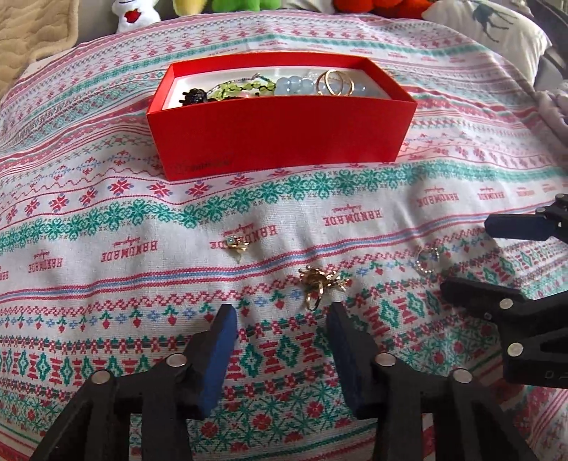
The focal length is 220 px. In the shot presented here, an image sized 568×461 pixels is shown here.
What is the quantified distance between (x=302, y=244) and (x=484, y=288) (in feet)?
0.342

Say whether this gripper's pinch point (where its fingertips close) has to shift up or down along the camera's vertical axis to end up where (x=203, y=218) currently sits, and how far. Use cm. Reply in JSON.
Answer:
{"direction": "up", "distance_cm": 4.7}

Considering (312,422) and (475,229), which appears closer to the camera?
(312,422)

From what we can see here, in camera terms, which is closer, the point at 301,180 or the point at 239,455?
the point at 239,455

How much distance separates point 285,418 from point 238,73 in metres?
0.238

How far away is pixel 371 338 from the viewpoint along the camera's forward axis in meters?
0.087

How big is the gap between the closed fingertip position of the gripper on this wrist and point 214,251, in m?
0.048

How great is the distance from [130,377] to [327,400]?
79mm

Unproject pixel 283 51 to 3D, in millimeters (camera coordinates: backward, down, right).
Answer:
(-183, -160, -1)

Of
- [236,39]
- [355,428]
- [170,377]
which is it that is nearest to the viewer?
[170,377]

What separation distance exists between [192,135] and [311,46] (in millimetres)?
287

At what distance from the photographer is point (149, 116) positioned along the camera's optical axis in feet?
0.413

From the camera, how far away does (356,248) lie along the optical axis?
0.470ft

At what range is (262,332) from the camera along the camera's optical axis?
114 mm

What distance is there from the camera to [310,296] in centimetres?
12.6

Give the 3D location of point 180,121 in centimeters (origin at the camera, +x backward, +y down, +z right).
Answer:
(-13.4, -6.9, -6.1)

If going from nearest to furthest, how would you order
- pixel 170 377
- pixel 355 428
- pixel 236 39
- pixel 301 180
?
pixel 170 377 → pixel 355 428 → pixel 301 180 → pixel 236 39

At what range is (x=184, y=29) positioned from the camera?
0.990 ft

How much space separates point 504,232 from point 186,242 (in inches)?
8.22

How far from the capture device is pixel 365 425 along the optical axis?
87 mm

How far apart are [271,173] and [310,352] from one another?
0.383 feet

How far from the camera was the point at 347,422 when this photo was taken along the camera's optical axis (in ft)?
0.293

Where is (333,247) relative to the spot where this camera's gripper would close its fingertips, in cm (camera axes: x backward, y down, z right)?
(-1.3, -2.9, 2.8)

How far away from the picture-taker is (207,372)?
7.1 cm

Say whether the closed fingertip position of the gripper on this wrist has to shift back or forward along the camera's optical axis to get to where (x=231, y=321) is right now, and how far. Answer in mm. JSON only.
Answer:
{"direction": "back", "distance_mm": 26}

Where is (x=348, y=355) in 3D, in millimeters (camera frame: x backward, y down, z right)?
(-81, 41, 22)

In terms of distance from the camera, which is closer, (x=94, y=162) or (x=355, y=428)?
(x=355, y=428)
